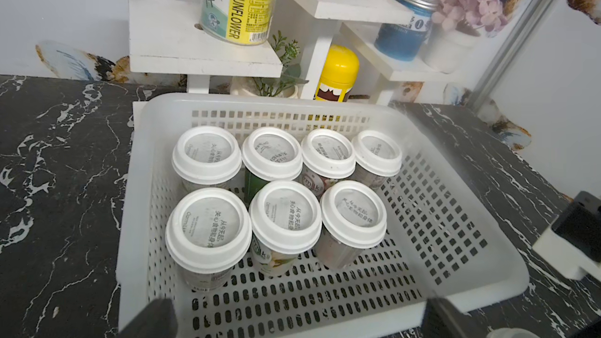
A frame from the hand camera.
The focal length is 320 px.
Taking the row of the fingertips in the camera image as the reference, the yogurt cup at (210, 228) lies above it.
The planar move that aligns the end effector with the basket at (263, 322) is 0.036 m left and 0.190 m down.
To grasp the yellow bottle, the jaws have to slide right.
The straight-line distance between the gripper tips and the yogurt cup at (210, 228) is 0.189 m.
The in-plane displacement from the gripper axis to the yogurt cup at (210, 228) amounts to 0.078 m left and 0.097 m down.
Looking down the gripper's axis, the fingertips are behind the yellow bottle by 0.406 m.
